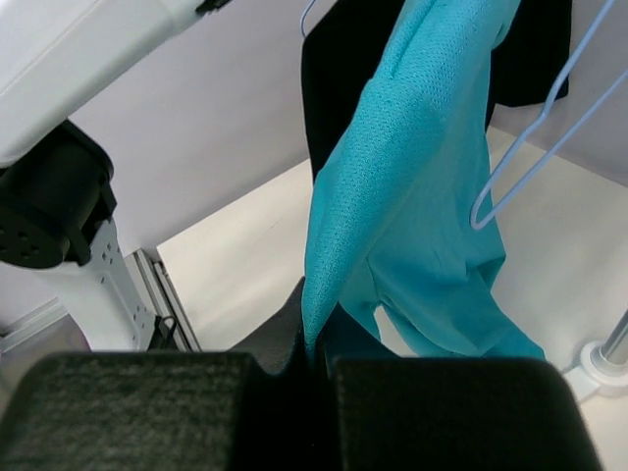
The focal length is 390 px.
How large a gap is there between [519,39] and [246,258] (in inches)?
22.72

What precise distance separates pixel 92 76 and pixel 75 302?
238 millimetres

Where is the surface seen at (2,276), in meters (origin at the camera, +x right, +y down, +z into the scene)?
(-0.534, 0.064, 0.640)

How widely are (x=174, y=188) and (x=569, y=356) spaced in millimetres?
690

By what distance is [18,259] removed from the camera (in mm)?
262

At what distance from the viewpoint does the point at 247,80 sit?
27.41 inches

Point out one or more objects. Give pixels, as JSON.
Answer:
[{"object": "t-shirt", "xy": [413, 178]}]

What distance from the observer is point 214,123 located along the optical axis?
706mm

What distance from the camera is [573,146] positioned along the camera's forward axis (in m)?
0.674

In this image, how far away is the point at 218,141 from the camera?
73.2 centimetres

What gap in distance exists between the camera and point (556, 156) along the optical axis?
701mm

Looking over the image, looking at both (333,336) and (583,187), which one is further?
(583,187)

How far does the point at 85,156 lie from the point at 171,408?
1.025 ft

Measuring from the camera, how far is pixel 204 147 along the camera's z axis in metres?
0.723

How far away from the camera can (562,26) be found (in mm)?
565

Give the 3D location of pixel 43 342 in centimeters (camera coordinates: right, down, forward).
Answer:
(-48.4, 18.5, 66.8)

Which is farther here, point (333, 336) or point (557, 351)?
point (557, 351)

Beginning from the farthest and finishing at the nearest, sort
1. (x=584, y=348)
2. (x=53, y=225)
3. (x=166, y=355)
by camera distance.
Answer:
(x=584, y=348) > (x=53, y=225) > (x=166, y=355)
